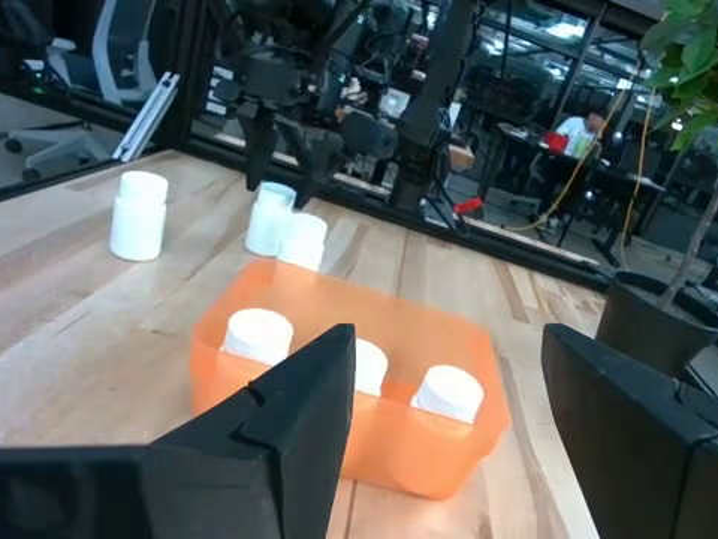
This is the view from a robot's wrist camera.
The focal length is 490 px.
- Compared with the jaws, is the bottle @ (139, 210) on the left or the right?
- Hmm, left.
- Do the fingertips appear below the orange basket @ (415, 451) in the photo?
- No.
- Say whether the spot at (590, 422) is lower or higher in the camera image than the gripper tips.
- In the camera image, the spot at (590, 422) appears lower than the gripper tips.
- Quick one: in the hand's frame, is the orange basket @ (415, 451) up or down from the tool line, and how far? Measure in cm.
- You'd move 13.9 cm down.
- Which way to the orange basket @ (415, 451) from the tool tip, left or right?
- It's left for the orange basket @ (415, 451).
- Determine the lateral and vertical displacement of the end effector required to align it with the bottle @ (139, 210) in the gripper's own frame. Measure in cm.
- It's 24.0 cm left and 4.0 cm down in the gripper's frame.
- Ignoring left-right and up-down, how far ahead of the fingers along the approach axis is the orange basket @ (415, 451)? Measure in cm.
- Still 12.8 cm.
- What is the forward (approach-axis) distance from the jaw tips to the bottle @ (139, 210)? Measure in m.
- 0.299 m or so.
